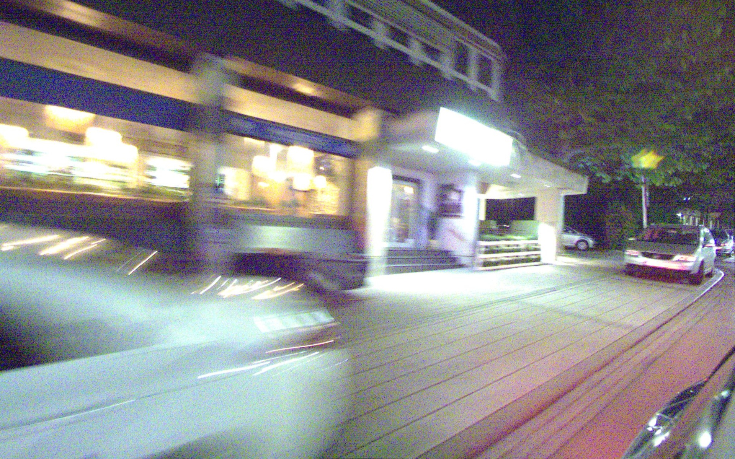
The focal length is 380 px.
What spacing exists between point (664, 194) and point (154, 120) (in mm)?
34898

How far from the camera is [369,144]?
9.01 m

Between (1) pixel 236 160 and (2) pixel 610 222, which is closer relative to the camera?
(1) pixel 236 160

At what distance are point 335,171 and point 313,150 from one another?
1.19 m

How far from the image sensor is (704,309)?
7255 millimetres

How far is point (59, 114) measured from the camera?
720cm

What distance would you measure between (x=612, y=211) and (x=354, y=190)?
18.9 m

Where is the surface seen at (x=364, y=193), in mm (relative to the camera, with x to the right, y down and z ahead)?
(41, -728, 9128)

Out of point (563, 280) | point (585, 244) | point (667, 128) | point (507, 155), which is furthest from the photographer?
point (585, 244)

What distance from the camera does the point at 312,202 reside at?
59.3 feet

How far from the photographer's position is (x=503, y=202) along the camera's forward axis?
114 ft

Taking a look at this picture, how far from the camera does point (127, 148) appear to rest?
13.0 m

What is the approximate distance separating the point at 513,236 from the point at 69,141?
14.2m

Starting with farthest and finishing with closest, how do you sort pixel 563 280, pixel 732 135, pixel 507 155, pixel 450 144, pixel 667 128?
pixel 732 135
pixel 667 128
pixel 507 155
pixel 563 280
pixel 450 144

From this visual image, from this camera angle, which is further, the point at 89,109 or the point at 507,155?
the point at 507,155

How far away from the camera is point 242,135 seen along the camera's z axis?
8008mm

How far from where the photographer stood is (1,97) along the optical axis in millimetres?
5771

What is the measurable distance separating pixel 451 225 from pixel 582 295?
4.50 m

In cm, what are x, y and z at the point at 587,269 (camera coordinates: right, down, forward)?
(701, 132, 1187)

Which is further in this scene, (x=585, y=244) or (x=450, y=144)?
(x=585, y=244)

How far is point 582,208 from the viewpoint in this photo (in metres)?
34.3

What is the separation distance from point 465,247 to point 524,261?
2.32m

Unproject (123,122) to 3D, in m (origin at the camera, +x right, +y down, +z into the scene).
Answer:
(-4.24, -1.76, 6.74)
